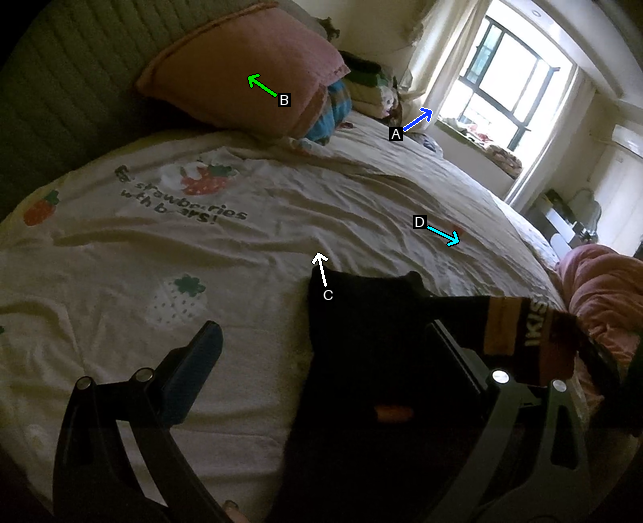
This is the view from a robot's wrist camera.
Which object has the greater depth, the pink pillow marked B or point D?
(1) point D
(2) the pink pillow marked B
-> (1) point D
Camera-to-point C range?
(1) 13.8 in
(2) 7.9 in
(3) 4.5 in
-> (1) 13.8 in
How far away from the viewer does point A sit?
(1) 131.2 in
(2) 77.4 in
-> (2) 77.4 in
